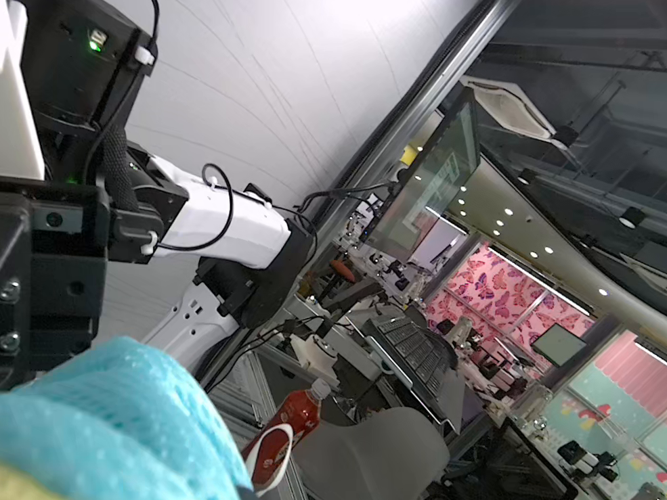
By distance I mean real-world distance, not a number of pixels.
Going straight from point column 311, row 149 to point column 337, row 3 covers 19.9 cm.
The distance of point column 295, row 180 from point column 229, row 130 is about 13.3 cm.
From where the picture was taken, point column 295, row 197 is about 76.8 cm away.
